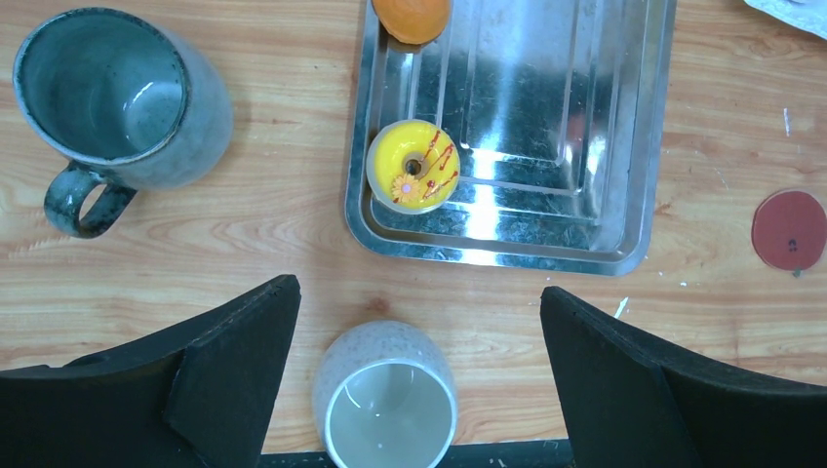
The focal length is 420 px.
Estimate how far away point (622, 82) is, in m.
0.360
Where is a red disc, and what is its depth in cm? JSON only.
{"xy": [791, 219], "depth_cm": 39.9}
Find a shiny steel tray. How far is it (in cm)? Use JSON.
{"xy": [535, 80], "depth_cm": 34.6}
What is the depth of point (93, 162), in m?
0.212
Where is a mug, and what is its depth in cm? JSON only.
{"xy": [122, 93], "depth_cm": 27.9}
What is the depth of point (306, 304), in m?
0.319
